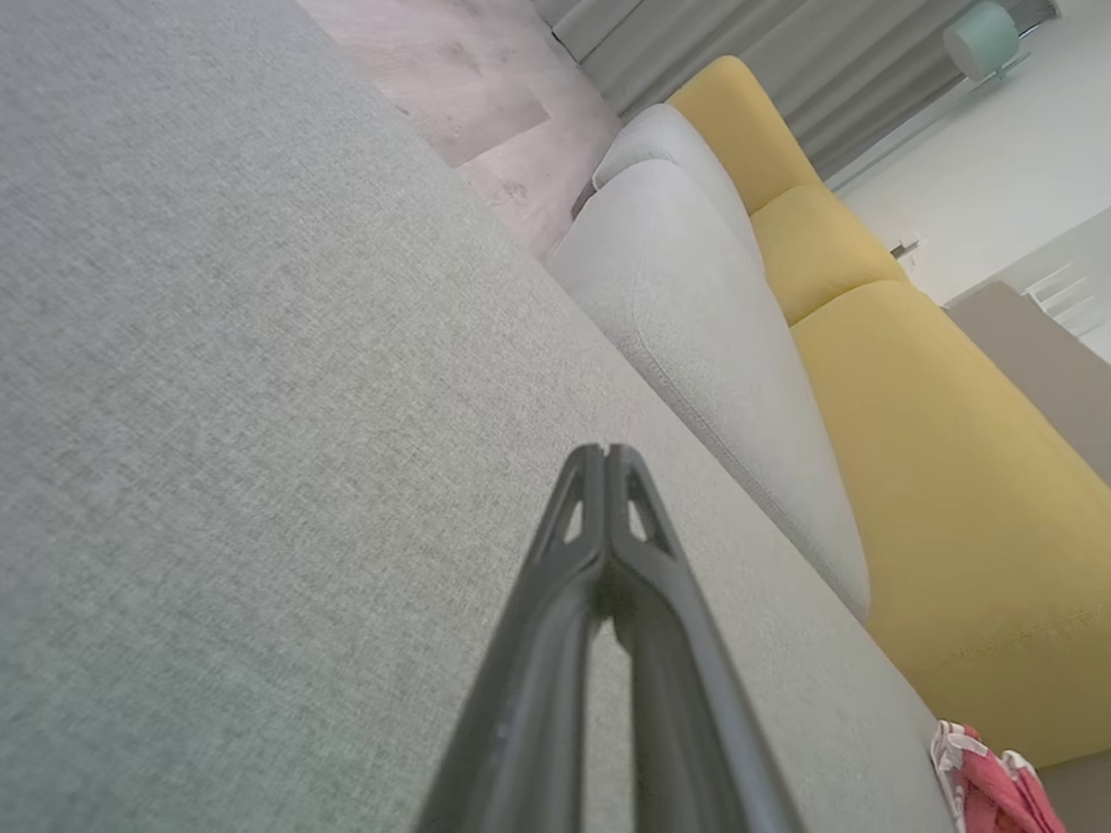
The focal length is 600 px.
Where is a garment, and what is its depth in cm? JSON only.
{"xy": [990, 790], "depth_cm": 43.4}
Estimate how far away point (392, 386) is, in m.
0.21
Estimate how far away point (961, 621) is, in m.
0.76
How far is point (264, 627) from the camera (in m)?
0.14
